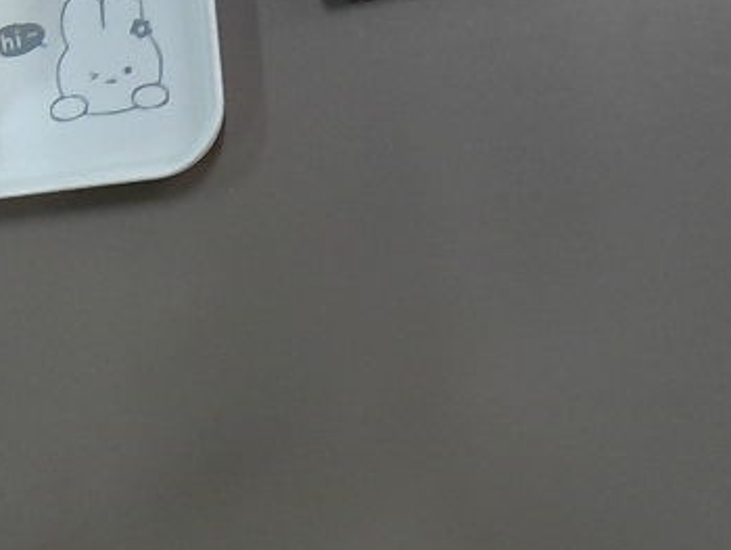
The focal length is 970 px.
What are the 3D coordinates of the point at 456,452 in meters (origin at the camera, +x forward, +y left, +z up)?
(0.419, -0.039, -0.077)

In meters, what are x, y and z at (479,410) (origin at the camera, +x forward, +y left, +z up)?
(0.419, -0.049, -0.059)

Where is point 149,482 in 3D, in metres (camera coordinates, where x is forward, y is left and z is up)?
(0.441, 0.099, -0.095)

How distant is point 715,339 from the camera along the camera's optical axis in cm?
40.5

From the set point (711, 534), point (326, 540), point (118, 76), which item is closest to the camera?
point (711, 534)

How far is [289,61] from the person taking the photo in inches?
17.60

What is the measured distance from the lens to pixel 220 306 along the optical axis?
44.2 cm

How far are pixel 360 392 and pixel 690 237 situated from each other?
157mm

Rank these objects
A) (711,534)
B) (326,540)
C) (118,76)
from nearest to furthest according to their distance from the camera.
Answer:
(711,534) → (326,540) → (118,76)

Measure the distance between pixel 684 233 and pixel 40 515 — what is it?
31.7 cm

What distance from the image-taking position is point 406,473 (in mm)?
422

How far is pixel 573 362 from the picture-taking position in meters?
0.41

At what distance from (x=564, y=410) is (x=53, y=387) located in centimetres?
23.6

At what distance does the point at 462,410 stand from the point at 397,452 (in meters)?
0.03

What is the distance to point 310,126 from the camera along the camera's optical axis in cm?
44.3

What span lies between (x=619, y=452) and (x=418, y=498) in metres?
0.09

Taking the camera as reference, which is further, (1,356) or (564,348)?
(1,356)

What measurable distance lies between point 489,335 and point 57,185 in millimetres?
212

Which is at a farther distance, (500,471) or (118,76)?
(118,76)

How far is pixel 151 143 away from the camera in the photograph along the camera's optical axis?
453mm

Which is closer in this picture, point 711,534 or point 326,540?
point 711,534

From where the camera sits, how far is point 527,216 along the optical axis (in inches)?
16.63

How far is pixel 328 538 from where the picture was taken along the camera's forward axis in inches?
16.73
